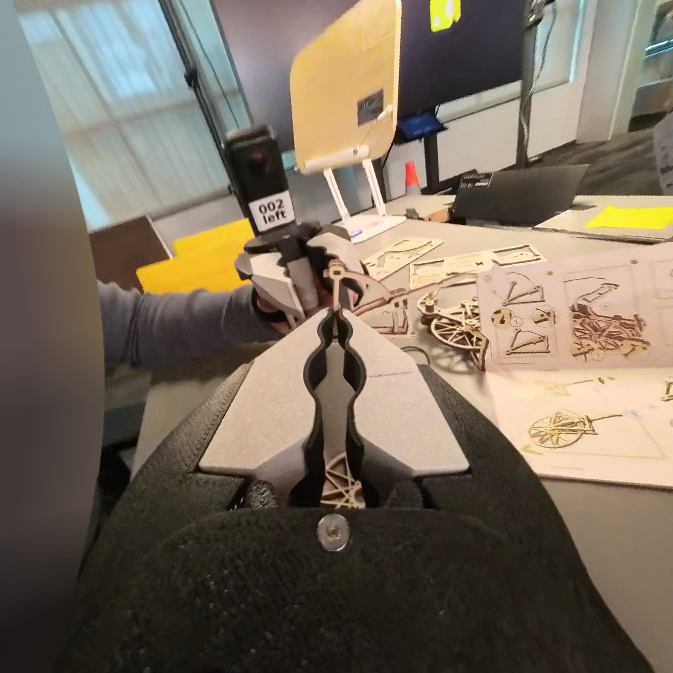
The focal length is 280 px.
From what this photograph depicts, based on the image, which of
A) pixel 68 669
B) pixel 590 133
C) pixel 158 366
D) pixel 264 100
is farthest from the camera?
pixel 590 133

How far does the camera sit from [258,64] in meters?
1.232

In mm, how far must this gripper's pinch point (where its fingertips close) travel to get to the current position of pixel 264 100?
1596

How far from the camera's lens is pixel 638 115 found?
12.488 feet

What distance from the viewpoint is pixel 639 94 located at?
372.8 cm

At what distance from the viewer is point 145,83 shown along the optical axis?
212.6 cm

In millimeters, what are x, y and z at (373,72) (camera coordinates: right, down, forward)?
(66, -467, 498)

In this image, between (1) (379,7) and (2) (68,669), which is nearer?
(2) (68,669)

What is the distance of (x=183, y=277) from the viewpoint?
19.27 inches

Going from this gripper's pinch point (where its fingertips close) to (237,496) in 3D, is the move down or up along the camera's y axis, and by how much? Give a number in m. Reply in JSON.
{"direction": "down", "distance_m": 0.047}

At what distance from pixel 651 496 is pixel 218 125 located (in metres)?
3.170

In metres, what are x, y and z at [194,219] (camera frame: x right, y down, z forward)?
(-1.296, -1.072, 2.582)

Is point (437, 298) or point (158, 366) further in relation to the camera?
point (158, 366)

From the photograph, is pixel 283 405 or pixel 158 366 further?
pixel 158 366

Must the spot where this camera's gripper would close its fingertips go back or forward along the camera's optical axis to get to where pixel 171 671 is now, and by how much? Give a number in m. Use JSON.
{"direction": "back", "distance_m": 0.116}

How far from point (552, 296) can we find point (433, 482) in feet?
0.751

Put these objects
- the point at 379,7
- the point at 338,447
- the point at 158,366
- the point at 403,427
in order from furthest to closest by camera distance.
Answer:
the point at 379,7
the point at 158,366
the point at 338,447
the point at 403,427

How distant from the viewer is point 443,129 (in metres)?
1.548

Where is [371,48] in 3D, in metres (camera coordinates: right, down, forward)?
(0.061, -0.499, 0.490)

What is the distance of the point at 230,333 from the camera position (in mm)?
353

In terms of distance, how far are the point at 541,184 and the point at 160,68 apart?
292.1 cm

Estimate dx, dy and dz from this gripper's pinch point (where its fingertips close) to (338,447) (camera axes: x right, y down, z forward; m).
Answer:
(0.002, 0.097, 0.059)

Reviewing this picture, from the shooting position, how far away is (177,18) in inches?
81.96

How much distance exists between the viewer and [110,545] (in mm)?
52

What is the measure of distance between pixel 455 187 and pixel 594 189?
1.514 m

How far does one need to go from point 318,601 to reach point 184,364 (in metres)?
0.399

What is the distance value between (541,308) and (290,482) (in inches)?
9.43
